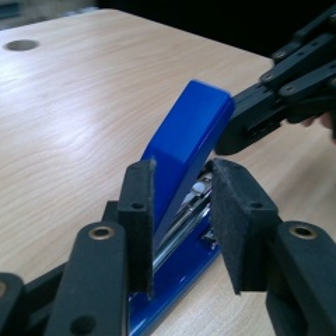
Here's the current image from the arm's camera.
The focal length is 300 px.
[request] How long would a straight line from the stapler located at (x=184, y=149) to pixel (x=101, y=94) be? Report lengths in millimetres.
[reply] 250 mm
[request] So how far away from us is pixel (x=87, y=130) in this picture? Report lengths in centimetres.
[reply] 29.8 cm
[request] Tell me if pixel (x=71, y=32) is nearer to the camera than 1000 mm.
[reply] yes
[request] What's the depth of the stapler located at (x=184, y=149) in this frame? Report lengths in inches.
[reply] 5.3 in
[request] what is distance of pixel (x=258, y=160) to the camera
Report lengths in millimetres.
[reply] 281 mm
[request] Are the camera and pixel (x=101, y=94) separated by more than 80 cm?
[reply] no
